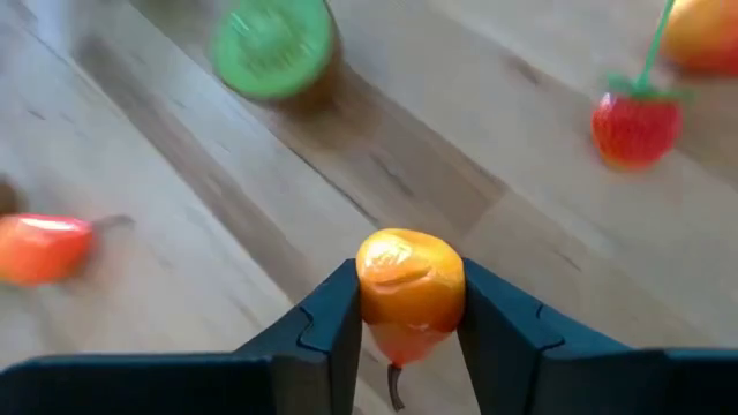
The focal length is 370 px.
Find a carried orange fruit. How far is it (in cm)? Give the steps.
Location: (408, 263)
Edges: (366, 322), (463, 311)
Apparent span = sqrt((463 - 366)**2 + (322 - 311)**2) = 98 px
Actual span ~ 2.4 cm
Distance = focal length * actual span / apparent span = 370 * 2.4 / 98 = 9.1 cm
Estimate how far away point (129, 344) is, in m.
0.160
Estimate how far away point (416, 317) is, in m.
0.087
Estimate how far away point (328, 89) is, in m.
0.147
